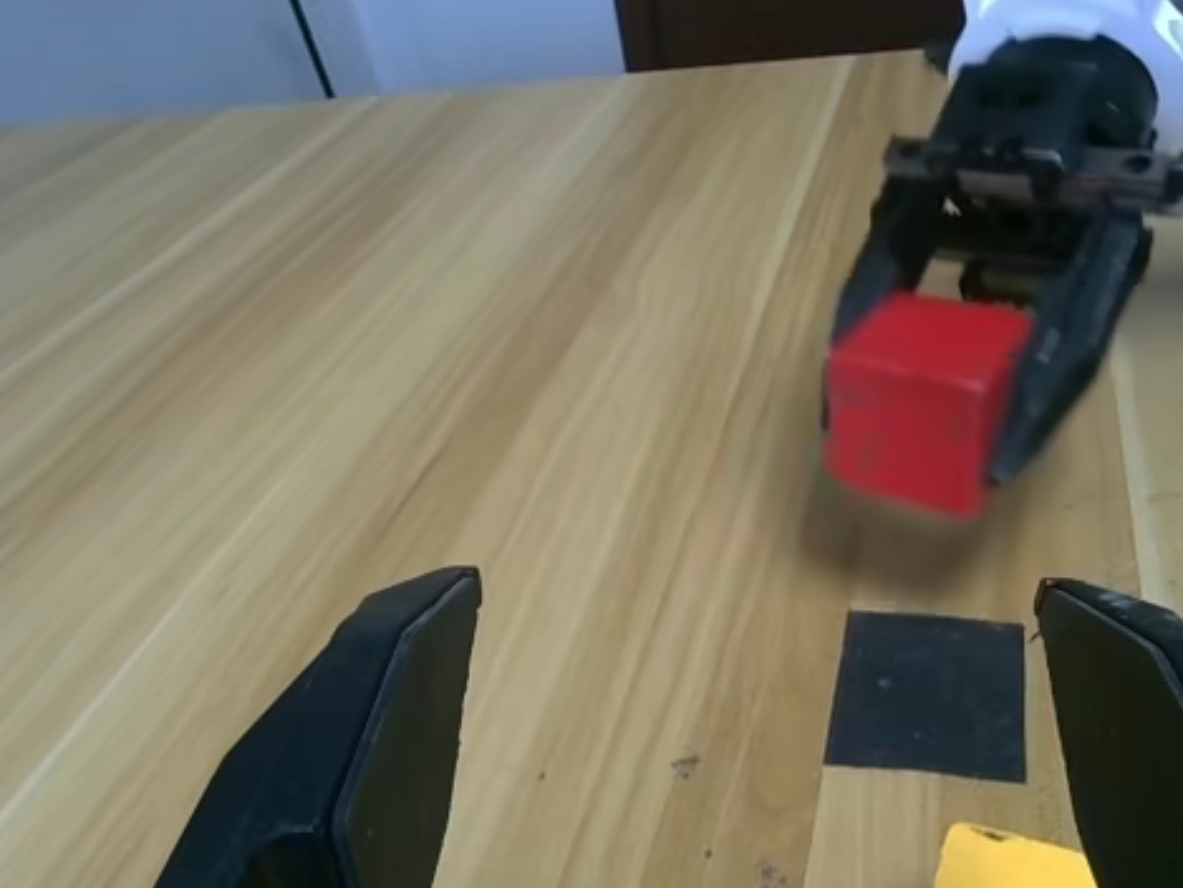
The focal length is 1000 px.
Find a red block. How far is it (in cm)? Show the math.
Pixel: (921, 377)
Endpoints: (889, 498), (942, 301)
Span in the image = √((942 − 889)² + (498 − 301)²) = 204 px
True span ≈ 5.2 cm
Depth = focal length × true span ÷ span in the image = 1000 × 5.2 ÷ 204 = 25.5 cm
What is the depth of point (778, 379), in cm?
38.3
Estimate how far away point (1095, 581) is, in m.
0.28
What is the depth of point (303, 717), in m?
0.09
